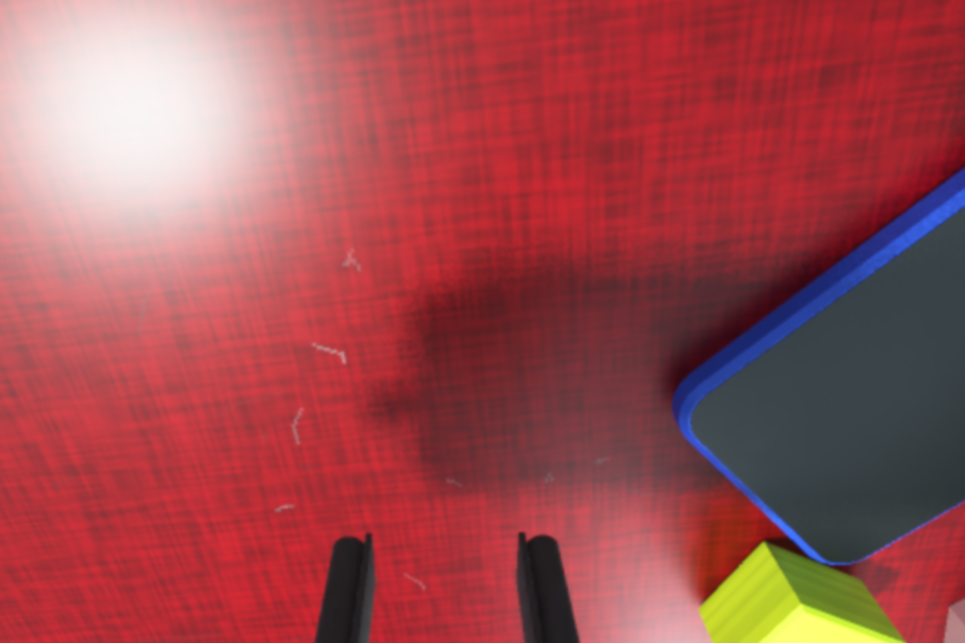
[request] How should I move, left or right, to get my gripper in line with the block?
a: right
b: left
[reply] a
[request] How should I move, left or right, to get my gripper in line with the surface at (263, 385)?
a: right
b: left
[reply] b
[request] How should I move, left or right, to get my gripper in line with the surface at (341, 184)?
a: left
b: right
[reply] a
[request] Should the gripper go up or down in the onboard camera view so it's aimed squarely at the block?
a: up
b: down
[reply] b
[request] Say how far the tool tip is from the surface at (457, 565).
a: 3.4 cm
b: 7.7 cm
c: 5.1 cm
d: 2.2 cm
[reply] c
